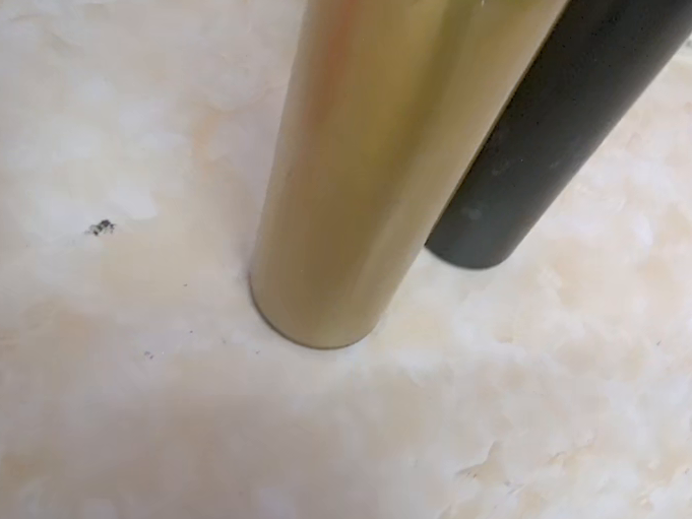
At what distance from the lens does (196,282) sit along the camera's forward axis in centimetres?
30.8

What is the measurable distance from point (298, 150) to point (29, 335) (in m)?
0.137

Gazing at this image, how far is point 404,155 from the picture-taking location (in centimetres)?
19.6

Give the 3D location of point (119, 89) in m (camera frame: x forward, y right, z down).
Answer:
(0.345, -0.105, -0.073)

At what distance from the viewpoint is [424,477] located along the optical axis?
29.1cm

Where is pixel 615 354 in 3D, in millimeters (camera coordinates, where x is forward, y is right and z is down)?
(348, 145, 48)

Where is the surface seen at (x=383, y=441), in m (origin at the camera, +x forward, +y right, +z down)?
(0.295, 0.018, 0.076)

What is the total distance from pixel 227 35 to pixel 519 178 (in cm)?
18.0

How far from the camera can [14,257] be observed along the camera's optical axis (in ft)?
0.964

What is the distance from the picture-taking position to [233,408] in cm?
28.6

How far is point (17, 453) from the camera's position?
0.851 feet

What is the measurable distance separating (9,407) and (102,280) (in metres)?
0.059

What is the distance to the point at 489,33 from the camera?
0.521 ft

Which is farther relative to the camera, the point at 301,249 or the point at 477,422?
the point at 477,422

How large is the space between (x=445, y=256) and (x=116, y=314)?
0.507 feet

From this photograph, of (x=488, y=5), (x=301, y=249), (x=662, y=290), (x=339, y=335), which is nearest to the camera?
(x=488, y=5)

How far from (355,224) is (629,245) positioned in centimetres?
22.8

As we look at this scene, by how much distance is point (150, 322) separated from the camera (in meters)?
0.295

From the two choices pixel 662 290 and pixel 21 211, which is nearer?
pixel 21 211

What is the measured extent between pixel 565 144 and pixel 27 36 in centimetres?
25.2

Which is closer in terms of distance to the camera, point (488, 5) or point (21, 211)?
point (488, 5)

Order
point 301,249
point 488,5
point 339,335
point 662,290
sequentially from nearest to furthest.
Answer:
point 488,5 → point 301,249 → point 339,335 → point 662,290

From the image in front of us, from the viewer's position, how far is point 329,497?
27.8cm
